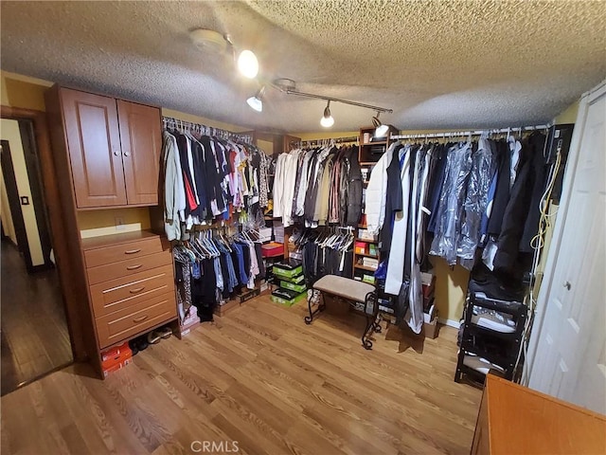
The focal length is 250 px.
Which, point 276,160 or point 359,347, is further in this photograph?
point 276,160

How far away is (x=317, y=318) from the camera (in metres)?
2.75

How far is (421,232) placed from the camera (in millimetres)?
2223

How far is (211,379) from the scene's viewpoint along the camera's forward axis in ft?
6.17

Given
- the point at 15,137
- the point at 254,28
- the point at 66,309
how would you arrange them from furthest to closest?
the point at 15,137 > the point at 66,309 > the point at 254,28

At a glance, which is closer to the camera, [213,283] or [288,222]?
[213,283]

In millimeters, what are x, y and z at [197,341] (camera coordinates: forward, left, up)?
(2314, 995, -1075)

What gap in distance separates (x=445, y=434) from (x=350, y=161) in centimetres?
229

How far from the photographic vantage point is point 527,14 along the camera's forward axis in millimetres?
838

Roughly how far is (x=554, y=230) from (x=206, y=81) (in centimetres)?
249

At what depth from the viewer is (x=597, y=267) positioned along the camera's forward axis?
1.15 metres

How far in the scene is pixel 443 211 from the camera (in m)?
2.09

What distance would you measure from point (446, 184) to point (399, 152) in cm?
52

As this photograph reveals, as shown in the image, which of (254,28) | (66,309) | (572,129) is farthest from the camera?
(66,309)

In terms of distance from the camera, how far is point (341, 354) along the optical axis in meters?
2.19

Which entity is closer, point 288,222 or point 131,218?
point 131,218

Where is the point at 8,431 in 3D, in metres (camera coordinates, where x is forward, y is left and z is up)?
(1.46, 1.75, -1.21)

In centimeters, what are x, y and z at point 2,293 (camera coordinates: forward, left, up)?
(279, 342, -75)

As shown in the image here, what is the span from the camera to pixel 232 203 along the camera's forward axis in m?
2.55

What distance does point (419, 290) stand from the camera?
7.42 feet

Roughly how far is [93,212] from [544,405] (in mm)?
2853

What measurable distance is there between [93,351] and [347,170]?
2.72m

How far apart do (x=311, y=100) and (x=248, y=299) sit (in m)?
2.34
